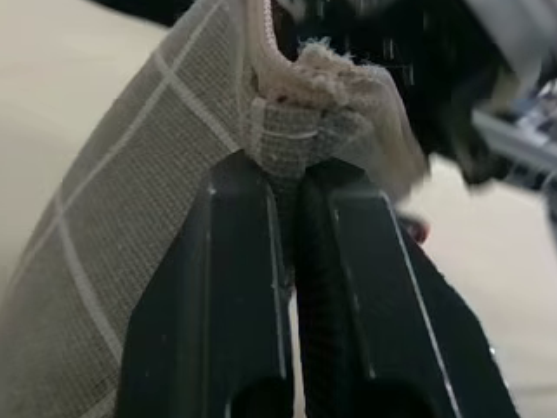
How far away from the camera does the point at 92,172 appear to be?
0.440 feet

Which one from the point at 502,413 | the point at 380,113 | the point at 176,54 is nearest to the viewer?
the point at 502,413

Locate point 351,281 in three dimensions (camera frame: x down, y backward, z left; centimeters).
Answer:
(0.7, -6.8, -0.7)

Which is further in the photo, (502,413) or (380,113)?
(380,113)

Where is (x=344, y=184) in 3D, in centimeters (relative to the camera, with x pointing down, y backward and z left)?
(-0.3, -8.3, -0.8)

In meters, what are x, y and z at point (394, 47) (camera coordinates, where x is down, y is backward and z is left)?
(-0.046, -0.192, -0.033)

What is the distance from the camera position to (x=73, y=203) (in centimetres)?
13.4

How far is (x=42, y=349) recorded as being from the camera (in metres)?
0.12

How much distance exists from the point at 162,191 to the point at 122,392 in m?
0.06

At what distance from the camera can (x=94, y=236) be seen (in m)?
0.12

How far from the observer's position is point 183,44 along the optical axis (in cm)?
13.0

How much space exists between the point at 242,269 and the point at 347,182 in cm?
2.2

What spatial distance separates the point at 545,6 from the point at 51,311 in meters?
0.12

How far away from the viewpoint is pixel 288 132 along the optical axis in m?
0.09

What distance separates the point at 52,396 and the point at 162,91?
57 mm

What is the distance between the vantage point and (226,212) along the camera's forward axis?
0.07 m

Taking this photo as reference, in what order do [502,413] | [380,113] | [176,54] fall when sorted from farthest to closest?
[176,54], [380,113], [502,413]

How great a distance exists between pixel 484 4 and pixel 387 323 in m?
0.12

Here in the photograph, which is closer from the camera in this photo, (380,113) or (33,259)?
(380,113)

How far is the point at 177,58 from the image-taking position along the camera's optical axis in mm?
129

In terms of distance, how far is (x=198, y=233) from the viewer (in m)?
0.07

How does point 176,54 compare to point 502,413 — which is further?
point 176,54
